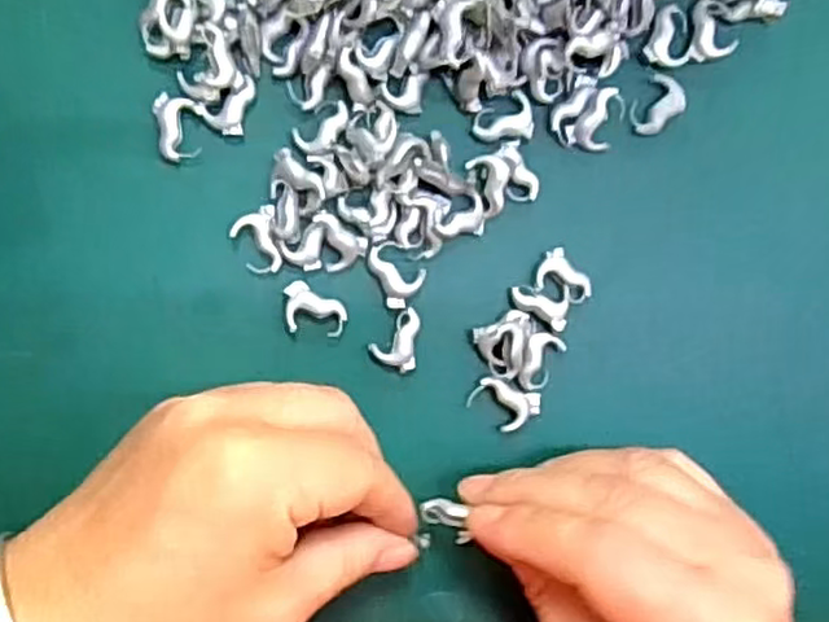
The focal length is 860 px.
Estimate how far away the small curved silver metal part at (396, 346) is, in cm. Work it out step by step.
Endpoints: (402, 305), (402, 374)
Physical size ≈ 2.3 cm
Size in the image = 374 − 305 = 69 px
Distance from the camera = focal length × physical size ÷ size in the image = 860 × 2.3 ÷ 69 = 28.7 cm
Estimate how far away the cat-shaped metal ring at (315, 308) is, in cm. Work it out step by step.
Endpoints: (283, 310), (347, 310)
Physical size ≈ 2.1 cm
Size in the image = 347 − 283 = 64 px
Distance from the camera = focal length × physical size ÷ size in the image = 860 × 2.1 ÷ 64 = 28.2 cm
